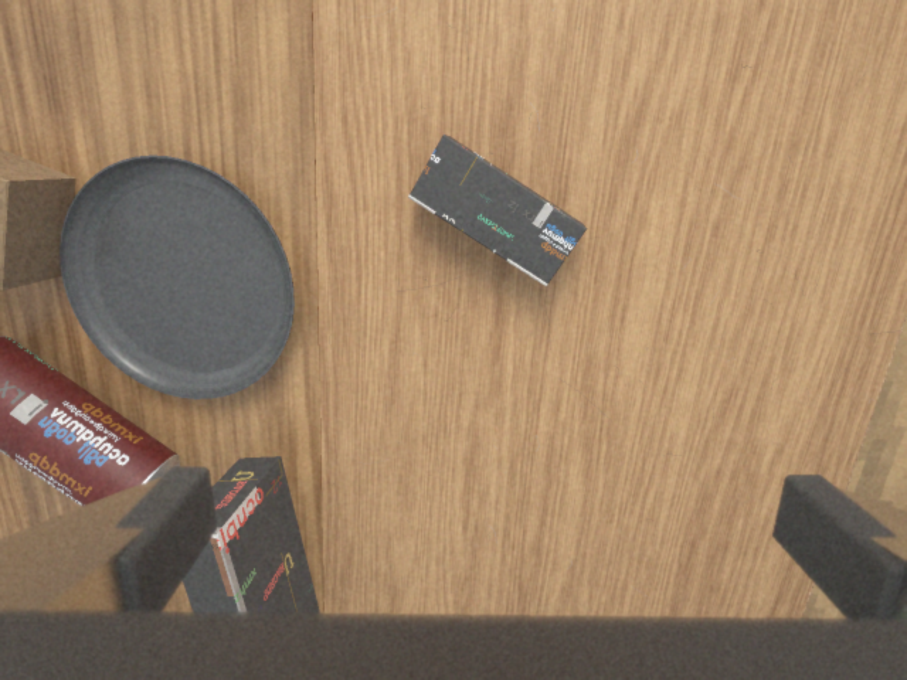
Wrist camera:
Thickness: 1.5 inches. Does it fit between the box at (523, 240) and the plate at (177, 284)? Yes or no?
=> yes
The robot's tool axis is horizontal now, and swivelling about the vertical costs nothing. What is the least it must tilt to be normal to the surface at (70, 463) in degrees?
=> 67
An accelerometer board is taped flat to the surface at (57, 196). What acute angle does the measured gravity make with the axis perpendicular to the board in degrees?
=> 90
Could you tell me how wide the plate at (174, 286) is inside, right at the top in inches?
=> 5.5
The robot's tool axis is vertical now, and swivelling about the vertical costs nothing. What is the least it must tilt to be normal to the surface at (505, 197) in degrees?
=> 0
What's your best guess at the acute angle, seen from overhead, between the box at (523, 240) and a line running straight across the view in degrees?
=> 32
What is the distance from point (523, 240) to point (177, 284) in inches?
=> 8.1
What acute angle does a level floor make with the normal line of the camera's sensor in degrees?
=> 70
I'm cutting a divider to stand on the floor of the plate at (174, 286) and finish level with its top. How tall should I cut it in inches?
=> 0.4
